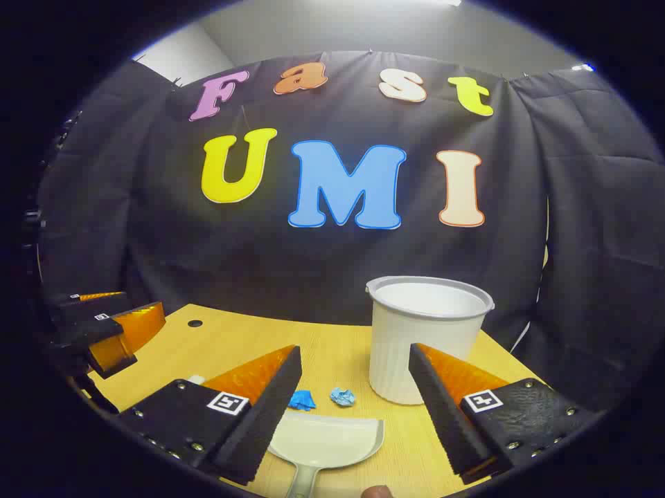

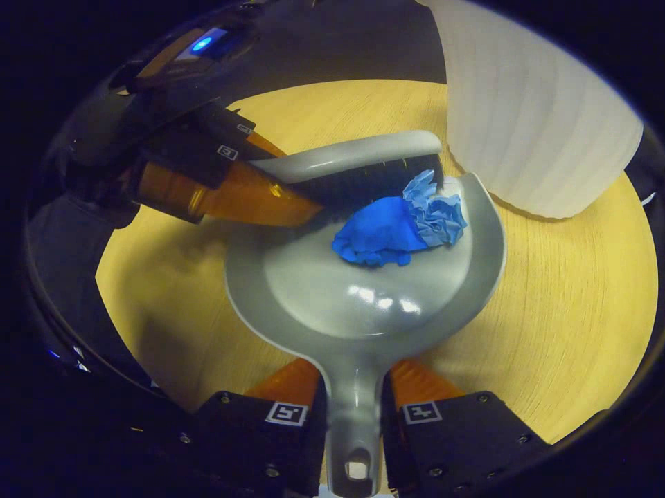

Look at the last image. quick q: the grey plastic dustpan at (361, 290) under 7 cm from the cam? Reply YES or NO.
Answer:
NO
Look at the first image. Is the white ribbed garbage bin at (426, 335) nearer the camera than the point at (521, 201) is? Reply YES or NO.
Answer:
YES
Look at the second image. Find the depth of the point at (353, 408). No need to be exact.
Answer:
It's 9 cm away.
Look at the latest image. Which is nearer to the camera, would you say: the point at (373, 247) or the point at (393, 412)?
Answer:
The closer one is the point at (393, 412).
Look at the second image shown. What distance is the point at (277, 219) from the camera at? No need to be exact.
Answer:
Roughly 14 cm.
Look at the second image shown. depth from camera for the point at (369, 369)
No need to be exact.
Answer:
Approximately 11 cm.
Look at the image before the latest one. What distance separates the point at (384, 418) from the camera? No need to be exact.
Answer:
I'd say 28 cm.
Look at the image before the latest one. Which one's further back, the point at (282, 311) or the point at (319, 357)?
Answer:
That's the point at (282, 311).
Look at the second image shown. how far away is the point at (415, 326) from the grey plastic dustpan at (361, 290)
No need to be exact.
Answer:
Close to 5 cm.
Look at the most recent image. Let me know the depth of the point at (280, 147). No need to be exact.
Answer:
Its depth is about 27 cm.
